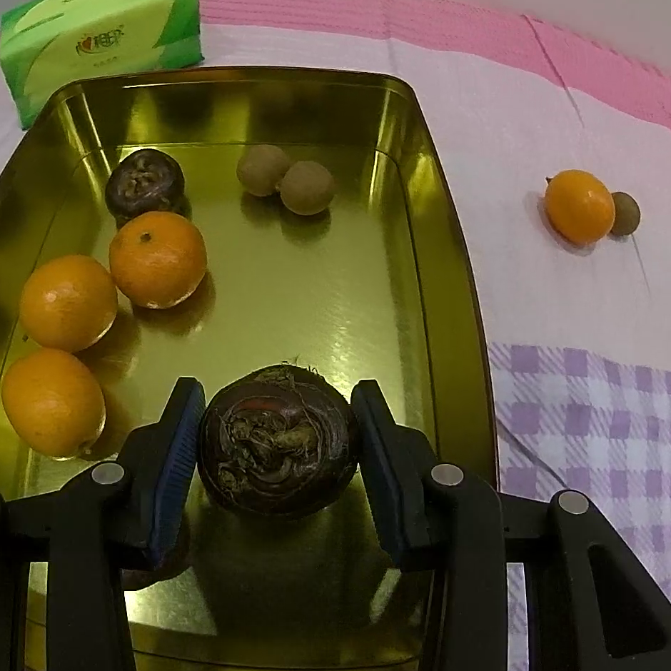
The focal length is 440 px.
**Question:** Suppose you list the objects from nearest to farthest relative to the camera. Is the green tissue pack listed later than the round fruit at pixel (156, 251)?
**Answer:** yes

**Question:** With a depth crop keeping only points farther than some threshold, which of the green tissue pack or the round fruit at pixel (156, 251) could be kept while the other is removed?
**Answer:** the green tissue pack

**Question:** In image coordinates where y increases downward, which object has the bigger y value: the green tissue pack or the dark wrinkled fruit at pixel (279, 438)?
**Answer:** the dark wrinkled fruit

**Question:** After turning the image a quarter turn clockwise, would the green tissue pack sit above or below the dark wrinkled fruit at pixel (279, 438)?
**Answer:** above

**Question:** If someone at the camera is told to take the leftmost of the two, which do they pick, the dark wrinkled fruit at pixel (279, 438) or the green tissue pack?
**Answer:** the green tissue pack

